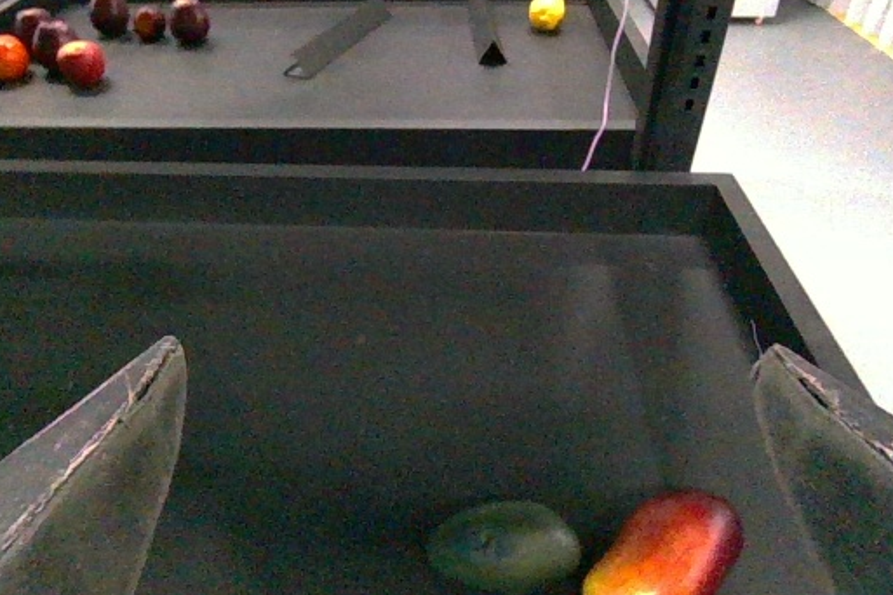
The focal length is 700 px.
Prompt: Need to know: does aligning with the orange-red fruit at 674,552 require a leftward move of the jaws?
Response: no

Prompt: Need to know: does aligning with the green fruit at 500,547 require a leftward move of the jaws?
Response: no

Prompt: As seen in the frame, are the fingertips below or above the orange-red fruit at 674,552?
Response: above

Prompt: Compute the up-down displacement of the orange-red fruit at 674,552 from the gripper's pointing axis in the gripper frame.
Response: down: 34.7 cm

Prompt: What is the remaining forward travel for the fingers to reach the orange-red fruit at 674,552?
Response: 20.1 cm

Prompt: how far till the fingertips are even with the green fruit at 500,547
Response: 21.0 cm

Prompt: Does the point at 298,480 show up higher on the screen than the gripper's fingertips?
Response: no

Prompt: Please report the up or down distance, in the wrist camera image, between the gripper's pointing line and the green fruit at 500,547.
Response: down: 35.4 cm

